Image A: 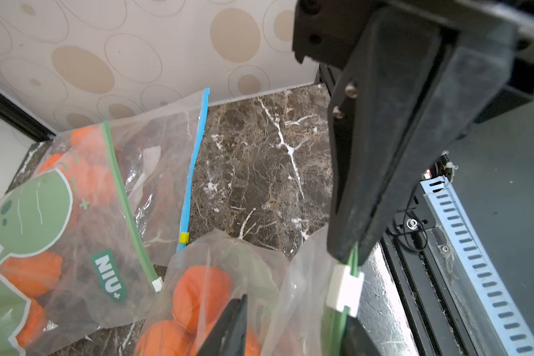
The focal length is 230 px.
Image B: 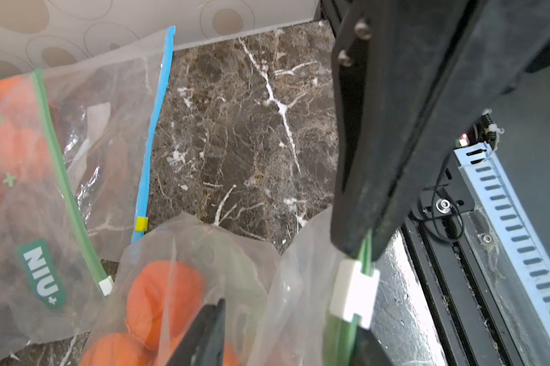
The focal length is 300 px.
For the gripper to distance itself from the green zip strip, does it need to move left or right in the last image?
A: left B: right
B: right
